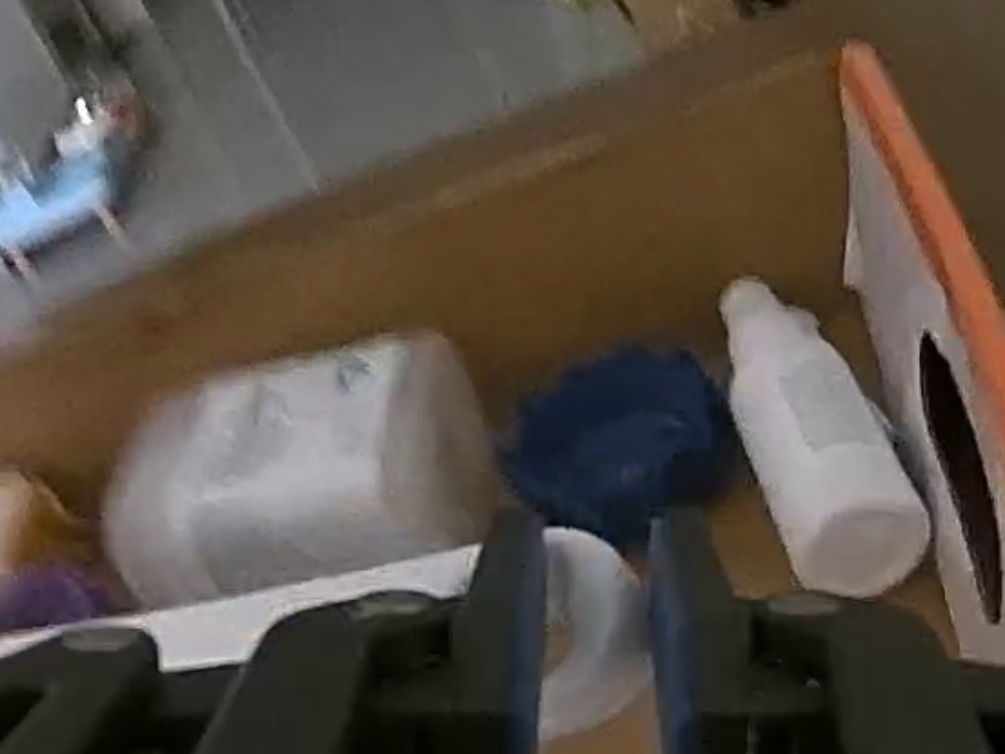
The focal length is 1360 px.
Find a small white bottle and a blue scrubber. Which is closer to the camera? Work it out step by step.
Small white bottle: pixel (815, 433), depth ≈ 27.3 cm
Blue scrubber: pixel (615, 442), depth ≈ 30.8 cm
Comparison: 27.3 < 30.8
Answer: small white bottle
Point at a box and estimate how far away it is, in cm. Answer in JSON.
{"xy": [969, 297], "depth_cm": 21.9}
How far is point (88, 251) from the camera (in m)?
2.73
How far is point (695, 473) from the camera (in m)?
0.30
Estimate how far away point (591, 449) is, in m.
0.31
